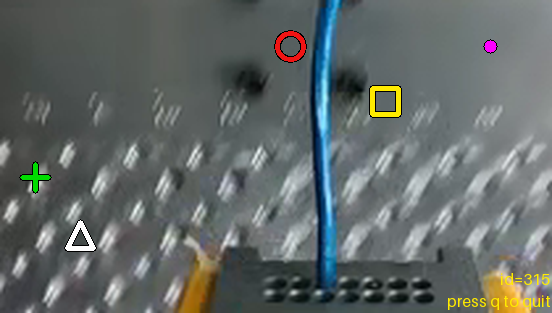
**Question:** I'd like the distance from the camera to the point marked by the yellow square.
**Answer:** The distance from the camera to the point marked by the yellow square is 24.1 cm.

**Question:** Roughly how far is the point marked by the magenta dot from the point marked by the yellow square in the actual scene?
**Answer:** In the real scene, the point marked by the magenta dot and the point marked by the yellow square are separated by 3.5 cm, point to point.

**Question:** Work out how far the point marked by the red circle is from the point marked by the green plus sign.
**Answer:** The point marked by the red circle and the point marked by the green plus sign sit about 9.2 cm from each other.

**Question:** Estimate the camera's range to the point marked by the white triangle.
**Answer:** The point marked by the white triangle lies at roughly 26.4 cm from the camera.

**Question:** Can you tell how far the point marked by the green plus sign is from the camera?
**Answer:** The photo places the point marked by the green plus sign at a depth of 25.8 cm.

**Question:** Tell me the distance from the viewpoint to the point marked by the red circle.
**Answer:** The point marked by the red circle appears at a camera distance of 23.8 cm.

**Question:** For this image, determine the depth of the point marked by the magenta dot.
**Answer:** The point marked by the magenta dot has a depth from the camera of 23.4 cm.

